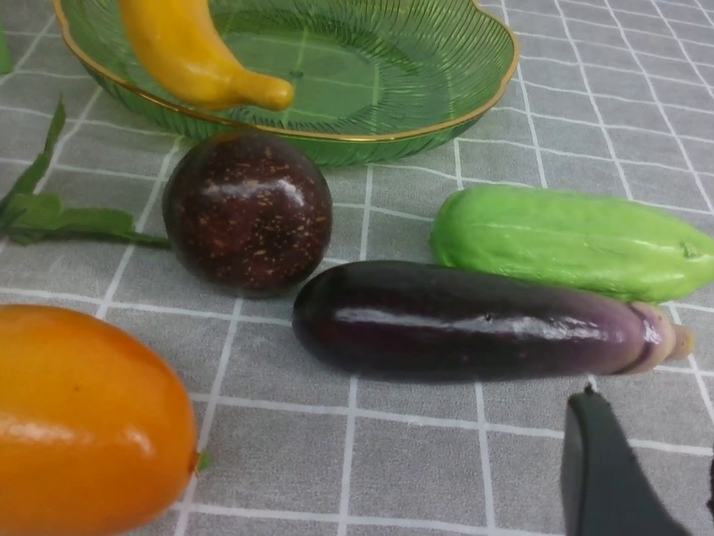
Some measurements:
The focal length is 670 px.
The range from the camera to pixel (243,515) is 0.21 m.
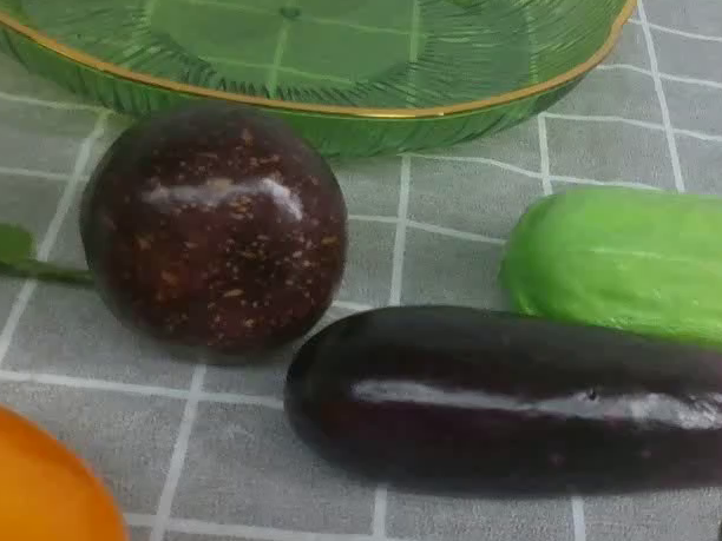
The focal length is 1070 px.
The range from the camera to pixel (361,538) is 0.24 m.
